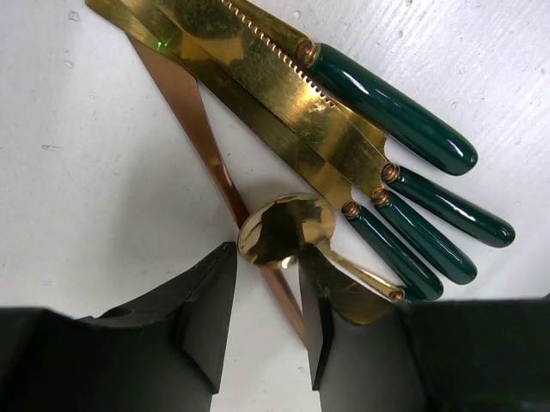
(1) Does the green handle at [396, 113] fit in 32 mm of space side to side?
Solution: Yes
(2) Depth check: which is nearer the camera, the slim copper utensil at [178, 86] or the small gold spoon at [296, 221]?
Solution: slim copper utensil
(3) What's the depth of the green handle at [396, 113] in this frame? Give it in mm.
Solution: 117
